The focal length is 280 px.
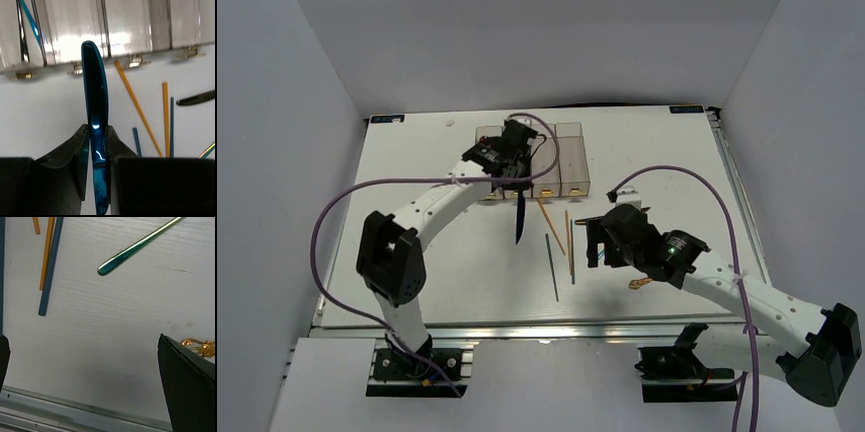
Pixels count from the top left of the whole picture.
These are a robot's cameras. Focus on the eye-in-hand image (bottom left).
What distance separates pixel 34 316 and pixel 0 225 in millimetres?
99

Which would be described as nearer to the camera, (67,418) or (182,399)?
(182,399)

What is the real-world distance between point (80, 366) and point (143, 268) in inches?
4.71

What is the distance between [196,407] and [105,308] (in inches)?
7.52

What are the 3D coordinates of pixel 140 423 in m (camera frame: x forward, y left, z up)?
(0.306, -0.035, -0.107)

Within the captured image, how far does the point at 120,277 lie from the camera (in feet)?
0.895

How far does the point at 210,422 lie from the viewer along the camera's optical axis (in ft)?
0.283

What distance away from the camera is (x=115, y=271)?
272mm

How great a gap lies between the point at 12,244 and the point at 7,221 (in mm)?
24

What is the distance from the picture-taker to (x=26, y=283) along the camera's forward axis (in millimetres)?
282

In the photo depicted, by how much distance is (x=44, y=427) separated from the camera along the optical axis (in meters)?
0.315

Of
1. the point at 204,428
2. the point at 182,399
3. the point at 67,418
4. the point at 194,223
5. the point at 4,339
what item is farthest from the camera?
the point at 67,418

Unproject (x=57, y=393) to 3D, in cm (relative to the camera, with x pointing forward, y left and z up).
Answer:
(30.4, 5.4, -7.6)

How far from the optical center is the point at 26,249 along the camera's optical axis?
27.5 centimetres

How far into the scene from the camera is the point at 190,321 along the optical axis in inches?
10.86

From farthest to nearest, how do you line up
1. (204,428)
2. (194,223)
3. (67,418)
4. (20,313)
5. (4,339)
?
(67,418) → (20,313) → (194,223) → (4,339) → (204,428)

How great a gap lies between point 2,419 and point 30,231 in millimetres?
213

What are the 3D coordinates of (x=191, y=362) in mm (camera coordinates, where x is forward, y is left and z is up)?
(106, -31, -14)

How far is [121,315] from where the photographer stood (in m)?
0.281

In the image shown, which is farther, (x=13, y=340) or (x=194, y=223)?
(x=13, y=340)

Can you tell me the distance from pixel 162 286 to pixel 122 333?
0.200 ft

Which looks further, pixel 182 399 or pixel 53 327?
pixel 53 327

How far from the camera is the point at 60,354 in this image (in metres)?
0.295
